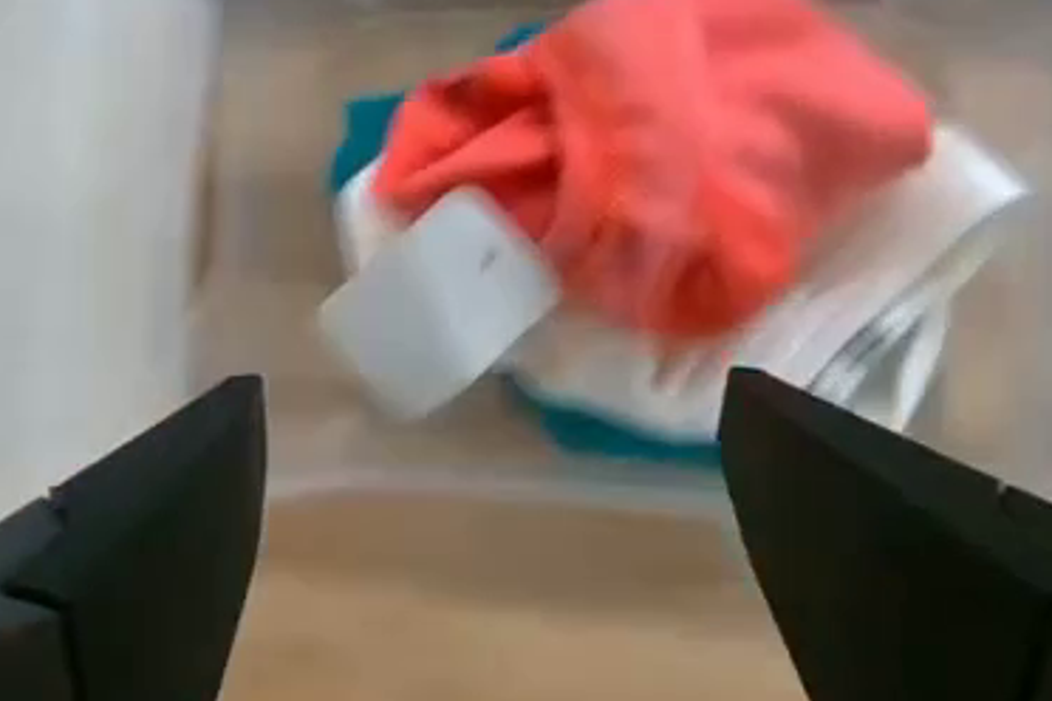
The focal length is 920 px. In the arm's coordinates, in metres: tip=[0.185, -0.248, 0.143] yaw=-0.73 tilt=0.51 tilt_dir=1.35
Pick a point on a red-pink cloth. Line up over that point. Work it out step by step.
Red-pink cloth: pixel (657, 122)
Spot straight below the gripper: (592, 365)
Error right in the picture ≈ 0.016 m
Error up in the picture ≈ 0.049 m
Picture right, in the arm's axes = (cos(yaw), sin(yaw)) = (cos(-0.73), sin(-0.73)) = (0.745, -0.667)
Picture up, in the arm's axes = (-sin(yaw), cos(yaw)) = (0.667, 0.745)
Move = error right * picture right + error up * picture up = 0.016 * (0.745, -0.667) + 0.049 * (0.667, 0.745) = (0.045, 0.026) m
Goal = tip + move = (0.185, -0.248) + (0.045, 0.026) = (0.230, -0.222) m
Distance to move = sqrt(0.045^2 + 0.026^2) = 0.052 m
Lined up to begin with (within 0.02 m)? 0.052 >= 0.02, so no
